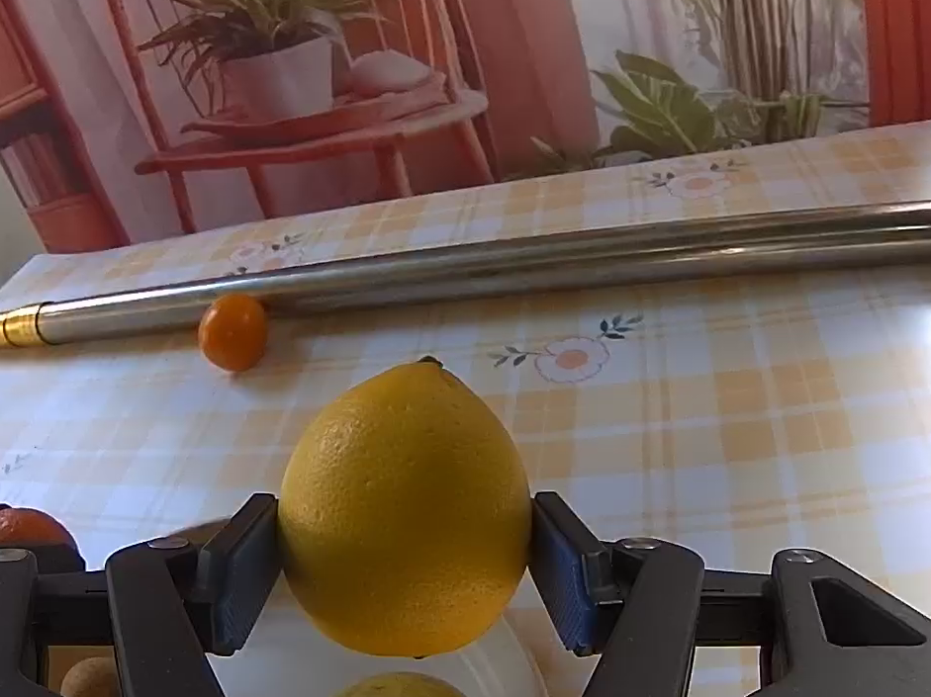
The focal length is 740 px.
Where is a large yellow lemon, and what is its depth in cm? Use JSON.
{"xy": [404, 504], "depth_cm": 11.8}
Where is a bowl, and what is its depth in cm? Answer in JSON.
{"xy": [517, 661], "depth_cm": 17.9}
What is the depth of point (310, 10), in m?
0.718
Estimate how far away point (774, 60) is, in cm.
60.1
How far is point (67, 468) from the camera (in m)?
0.356
